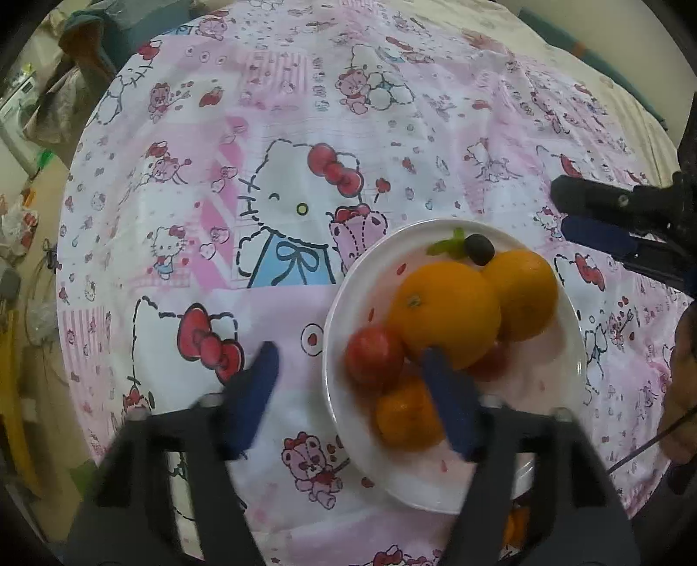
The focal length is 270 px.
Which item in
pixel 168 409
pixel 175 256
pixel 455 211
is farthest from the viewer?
pixel 455 211

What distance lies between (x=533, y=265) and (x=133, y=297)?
0.249 meters

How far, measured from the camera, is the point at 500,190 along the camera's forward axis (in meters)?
0.219

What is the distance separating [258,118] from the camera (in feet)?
0.686

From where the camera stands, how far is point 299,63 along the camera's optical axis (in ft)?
0.832

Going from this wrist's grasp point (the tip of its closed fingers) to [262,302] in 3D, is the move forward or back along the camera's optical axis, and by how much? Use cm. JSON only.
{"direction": "forward", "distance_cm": 2.0}

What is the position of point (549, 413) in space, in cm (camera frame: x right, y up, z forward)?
(14.7, -9.9, 13.9)

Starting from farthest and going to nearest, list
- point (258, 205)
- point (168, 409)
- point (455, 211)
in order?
point (455, 211)
point (258, 205)
point (168, 409)

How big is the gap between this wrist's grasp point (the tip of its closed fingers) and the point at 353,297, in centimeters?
3.4

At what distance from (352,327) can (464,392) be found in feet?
0.262

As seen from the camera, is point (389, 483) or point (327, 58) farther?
point (327, 58)

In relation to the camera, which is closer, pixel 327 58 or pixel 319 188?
pixel 319 188

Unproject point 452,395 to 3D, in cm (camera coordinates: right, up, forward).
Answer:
(3.5, -3.9, 8.0)

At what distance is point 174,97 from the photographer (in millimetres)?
192

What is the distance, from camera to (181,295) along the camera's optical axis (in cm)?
13.5

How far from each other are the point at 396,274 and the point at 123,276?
0.186 metres

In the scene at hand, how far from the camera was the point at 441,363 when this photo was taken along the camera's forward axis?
0.100 metres

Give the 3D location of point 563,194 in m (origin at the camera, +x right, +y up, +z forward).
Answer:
(0.099, 0.039, 0.090)

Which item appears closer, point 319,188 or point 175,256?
point 175,256

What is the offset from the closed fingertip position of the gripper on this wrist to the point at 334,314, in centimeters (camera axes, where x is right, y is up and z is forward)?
(-0.8, 1.6, 1.3)

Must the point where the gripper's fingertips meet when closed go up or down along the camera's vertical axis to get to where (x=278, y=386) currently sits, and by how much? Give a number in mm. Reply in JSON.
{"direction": "down", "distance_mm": 25}

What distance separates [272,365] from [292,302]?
0.053 meters

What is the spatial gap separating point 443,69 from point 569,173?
230mm

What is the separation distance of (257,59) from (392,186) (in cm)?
25.0

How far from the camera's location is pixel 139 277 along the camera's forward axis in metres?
0.128

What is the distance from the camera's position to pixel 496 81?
0.963ft

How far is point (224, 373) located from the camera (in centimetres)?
13.1
